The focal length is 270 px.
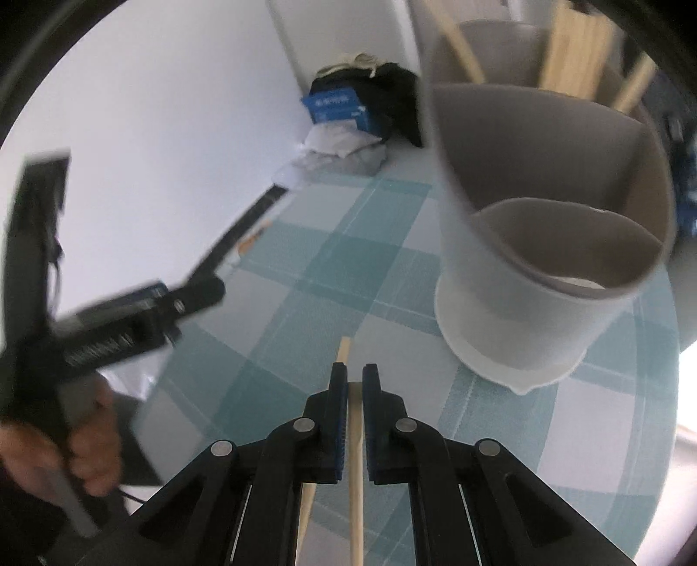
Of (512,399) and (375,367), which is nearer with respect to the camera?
(375,367)

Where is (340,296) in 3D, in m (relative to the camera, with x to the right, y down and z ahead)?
(-0.012, -0.004, 0.211)

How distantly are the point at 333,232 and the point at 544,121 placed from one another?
20.9 centimetres

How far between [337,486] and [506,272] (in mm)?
145

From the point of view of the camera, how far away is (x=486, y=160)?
0.304 ft

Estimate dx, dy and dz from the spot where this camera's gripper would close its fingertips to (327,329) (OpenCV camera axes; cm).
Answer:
(-2.2, -1.6, 6.8)

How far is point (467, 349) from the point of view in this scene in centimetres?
14.4

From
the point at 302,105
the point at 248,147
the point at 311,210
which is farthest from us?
the point at 302,105

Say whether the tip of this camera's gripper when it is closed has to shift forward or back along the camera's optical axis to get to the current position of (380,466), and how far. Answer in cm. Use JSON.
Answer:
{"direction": "back", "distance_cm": 6.3}

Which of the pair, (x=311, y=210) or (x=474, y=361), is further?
(x=311, y=210)

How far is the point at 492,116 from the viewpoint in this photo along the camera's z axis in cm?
7.8

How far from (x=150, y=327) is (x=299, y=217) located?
22.0 cm

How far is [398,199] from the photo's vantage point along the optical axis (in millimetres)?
263

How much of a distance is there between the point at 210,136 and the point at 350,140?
1.836 feet

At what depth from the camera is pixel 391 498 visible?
124 millimetres

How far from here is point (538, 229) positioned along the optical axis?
0.249ft

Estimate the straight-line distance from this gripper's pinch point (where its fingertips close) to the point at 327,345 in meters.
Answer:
0.065

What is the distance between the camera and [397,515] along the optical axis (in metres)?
0.117

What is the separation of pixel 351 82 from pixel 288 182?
1.709 feet

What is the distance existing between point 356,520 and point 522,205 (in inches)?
5.82

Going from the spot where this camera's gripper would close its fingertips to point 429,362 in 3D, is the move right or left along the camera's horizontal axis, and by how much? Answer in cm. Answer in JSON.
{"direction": "right", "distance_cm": 4.6}

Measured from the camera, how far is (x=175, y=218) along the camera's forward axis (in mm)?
755

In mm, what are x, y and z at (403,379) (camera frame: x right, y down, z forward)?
(30, 50, 164)

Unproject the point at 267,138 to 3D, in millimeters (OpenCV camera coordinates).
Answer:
(-370, -682, 931)

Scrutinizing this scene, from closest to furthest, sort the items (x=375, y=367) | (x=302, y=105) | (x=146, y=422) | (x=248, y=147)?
(x=375, y=367) < (x=146, y=422) < (x=248, y=147) < (x=302, y=105)

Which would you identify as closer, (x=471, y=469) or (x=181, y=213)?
(x=471, y=469)

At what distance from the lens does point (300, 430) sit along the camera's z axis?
75 mm
